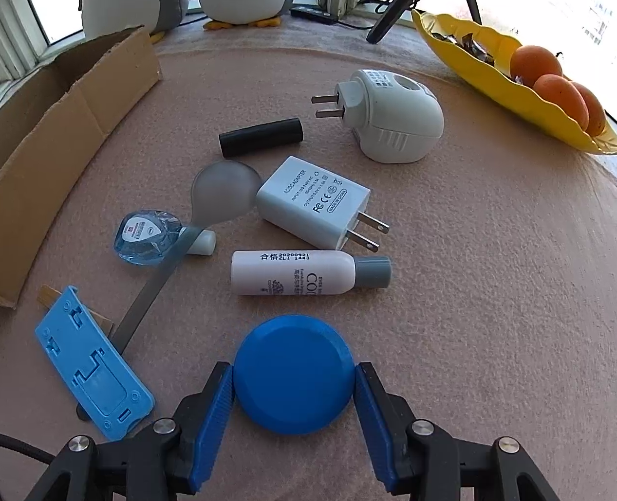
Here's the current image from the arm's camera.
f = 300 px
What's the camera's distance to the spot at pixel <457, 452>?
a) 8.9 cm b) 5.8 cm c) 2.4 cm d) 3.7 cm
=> b
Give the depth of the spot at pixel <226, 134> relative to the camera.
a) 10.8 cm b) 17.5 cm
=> b
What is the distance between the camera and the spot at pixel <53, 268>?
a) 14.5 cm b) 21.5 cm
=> a
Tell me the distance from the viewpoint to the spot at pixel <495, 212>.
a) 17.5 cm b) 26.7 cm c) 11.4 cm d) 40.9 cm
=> a
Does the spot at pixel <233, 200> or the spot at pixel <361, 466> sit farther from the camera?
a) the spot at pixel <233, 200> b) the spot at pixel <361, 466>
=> a
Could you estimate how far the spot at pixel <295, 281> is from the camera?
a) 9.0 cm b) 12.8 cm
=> b
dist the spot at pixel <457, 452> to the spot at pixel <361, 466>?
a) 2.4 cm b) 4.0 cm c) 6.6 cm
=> c
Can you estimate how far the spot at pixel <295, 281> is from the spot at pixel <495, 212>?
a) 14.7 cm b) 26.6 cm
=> a
